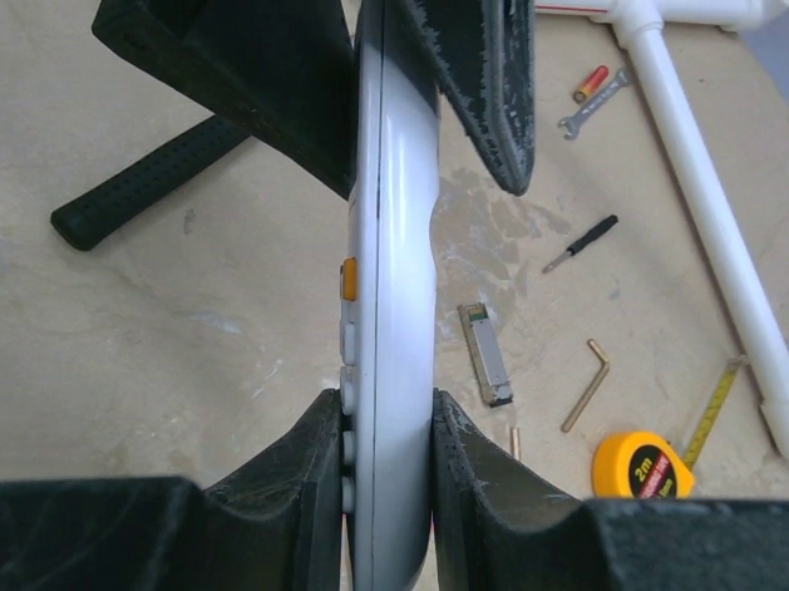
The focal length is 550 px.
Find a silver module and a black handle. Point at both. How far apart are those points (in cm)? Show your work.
Silver module: pixel (483, 351), depth ≈ 29.7 cm
Black handle: pixel (151, 182), depth ≈ 23.5 cm
Gap in the image plane ≈ 17.2 cm
Depth gap = 29.7 − 23.5 = 6.2 cm
Distance = √(gap in the image plane² + depth gap²) = √(17.2² + 6.2²) = 18.3 cm
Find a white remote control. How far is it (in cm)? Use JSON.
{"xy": [395, 251], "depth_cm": 11.3}
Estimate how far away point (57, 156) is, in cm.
23.6
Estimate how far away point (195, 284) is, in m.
0.248
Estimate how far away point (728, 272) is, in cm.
40.0
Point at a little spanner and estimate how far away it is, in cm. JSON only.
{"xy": [592, 107], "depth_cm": 40.2}
